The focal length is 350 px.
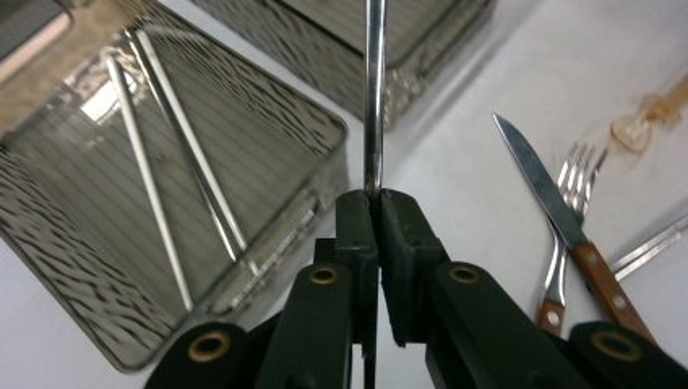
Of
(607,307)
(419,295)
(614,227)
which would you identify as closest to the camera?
(419,295)

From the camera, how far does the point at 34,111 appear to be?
0.963 feet

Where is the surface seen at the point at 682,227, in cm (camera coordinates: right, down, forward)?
(21.9, 2.1, 22.6)

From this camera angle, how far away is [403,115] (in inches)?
10.50

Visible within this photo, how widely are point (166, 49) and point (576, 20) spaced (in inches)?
13.53

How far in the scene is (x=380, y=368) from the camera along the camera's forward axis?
21.2 centimetres

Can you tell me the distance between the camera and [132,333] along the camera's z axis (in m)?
0.18

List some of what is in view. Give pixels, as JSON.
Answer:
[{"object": "chopstick", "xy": [374, 98]}]

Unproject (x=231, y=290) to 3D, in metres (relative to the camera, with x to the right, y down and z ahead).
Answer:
(-0.058, 0.049, 0.181)

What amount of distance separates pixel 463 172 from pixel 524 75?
0.320 feet

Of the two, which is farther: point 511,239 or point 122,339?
point 511,239

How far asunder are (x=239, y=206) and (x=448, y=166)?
0.15m

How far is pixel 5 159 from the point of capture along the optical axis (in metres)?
0.27

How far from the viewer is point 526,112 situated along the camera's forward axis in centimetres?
26.1

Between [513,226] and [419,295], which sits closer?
[419,295]

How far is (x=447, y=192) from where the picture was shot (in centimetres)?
24.6

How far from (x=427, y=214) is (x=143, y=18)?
268mm

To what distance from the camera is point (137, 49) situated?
0.987 ft
